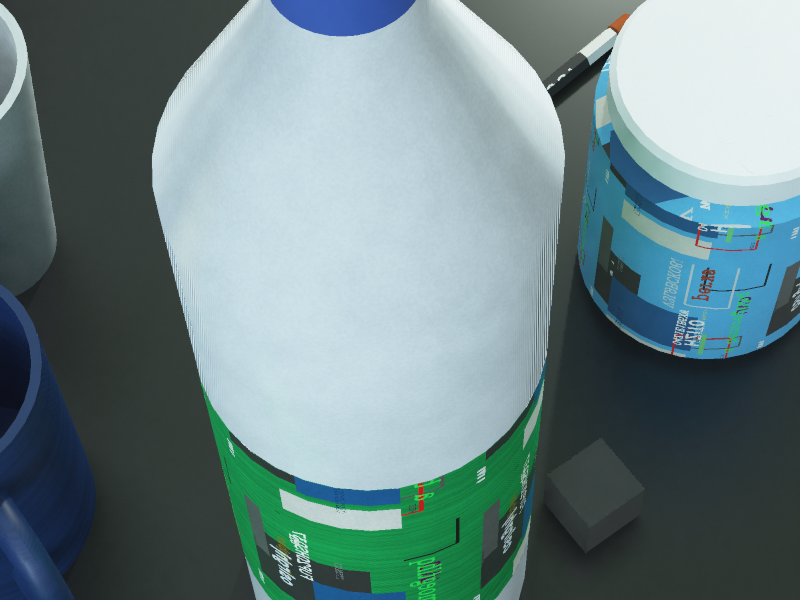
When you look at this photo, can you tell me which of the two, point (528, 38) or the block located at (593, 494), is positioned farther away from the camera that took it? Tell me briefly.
Point (528, 38) lies farther out.
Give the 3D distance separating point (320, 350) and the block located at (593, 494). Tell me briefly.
It's about 0.223 m.
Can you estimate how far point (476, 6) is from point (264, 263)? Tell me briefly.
That's roughly 0.353 m.
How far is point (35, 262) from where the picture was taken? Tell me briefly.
Somewhere near 0.655 m.
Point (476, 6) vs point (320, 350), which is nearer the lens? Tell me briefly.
Closer: point (320, 350)
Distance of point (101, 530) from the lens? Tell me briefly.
I'd say 0.621 m.
